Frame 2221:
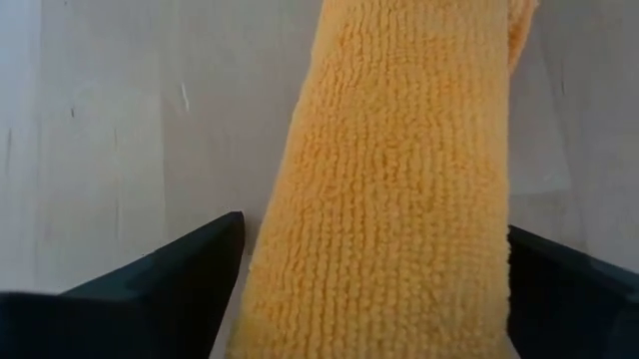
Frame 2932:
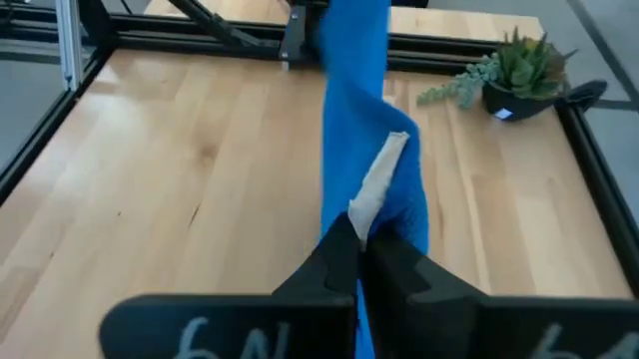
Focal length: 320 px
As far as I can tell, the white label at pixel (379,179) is 88 millimeters from the camera.
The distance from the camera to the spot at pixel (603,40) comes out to 2110 millimeters.
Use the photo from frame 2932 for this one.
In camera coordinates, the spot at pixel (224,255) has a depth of 353 millimeters.
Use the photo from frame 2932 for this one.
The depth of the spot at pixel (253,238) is 365 millimeters.
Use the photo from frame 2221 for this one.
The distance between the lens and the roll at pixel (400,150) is 73 millimeters.
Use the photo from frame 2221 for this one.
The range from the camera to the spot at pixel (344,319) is 63 millimeters.
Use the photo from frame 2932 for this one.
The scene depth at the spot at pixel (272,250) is 358 millimeters.
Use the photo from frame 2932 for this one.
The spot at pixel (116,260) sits 345 millimeters from the camera.
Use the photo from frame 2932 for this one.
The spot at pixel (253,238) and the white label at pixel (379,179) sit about 299 millimeters from each other.
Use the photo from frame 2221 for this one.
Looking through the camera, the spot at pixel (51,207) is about 115 millimeters away.
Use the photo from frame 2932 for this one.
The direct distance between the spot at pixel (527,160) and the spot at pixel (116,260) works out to 527 millimeters.
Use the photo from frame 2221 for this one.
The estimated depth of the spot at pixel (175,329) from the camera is 67 millimeters.
